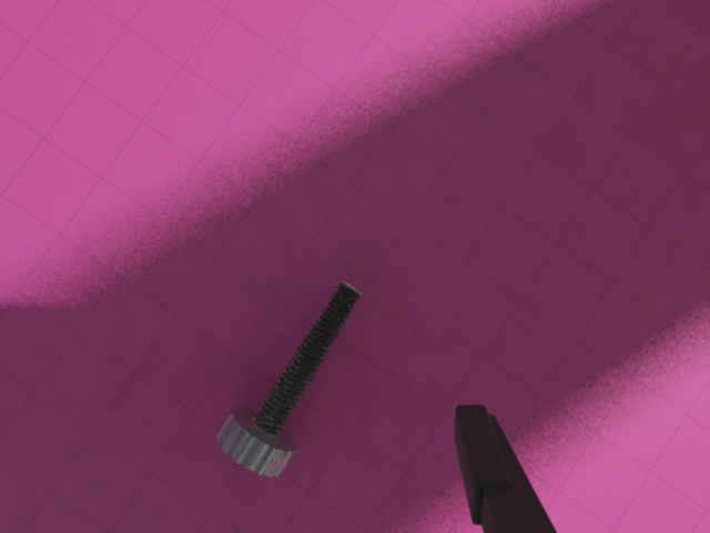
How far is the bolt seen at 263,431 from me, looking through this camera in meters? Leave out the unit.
0.125
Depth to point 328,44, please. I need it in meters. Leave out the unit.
0.143
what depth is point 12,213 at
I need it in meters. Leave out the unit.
0.138
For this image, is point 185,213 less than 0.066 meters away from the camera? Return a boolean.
false
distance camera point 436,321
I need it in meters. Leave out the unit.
0.141
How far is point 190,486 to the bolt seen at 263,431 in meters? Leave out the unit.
0.031
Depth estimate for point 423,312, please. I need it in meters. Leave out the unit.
0.141
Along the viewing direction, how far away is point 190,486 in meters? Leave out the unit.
0.137
